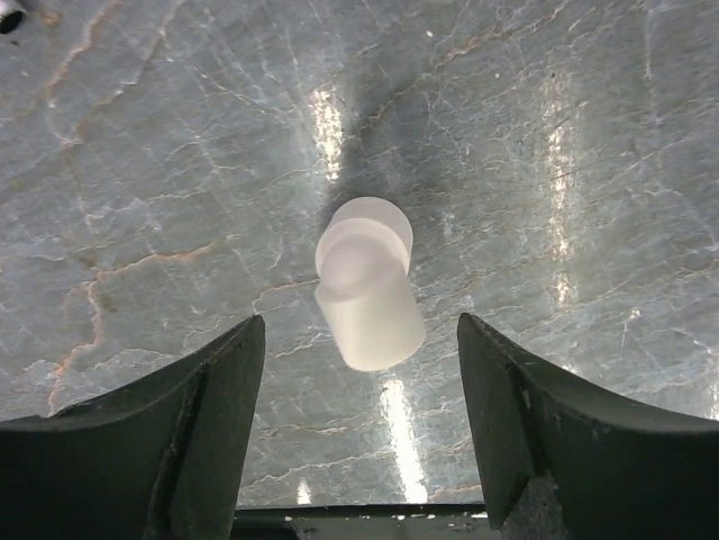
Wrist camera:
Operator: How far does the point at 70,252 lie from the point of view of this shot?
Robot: 0.221 m
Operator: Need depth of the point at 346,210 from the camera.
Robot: 0.180 m
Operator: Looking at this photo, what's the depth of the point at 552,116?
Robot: 0.166 m
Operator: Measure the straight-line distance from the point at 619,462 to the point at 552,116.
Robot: 0.141 m
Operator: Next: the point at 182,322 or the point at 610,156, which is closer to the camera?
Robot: the point at 610,156
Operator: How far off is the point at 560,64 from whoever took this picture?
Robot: 0.158 m
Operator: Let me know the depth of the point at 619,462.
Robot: 0.059 m
